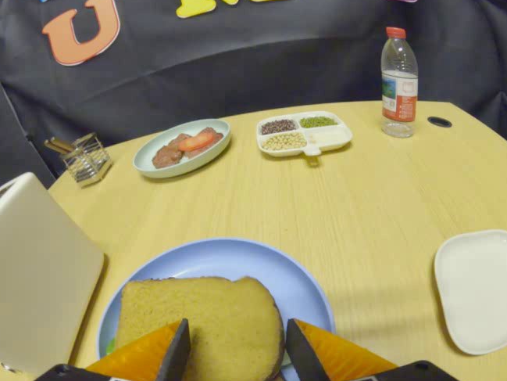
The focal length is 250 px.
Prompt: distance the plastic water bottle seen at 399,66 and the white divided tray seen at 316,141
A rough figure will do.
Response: ~22 cm

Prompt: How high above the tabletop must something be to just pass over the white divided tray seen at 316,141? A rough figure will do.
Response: It reaches 2 cm.

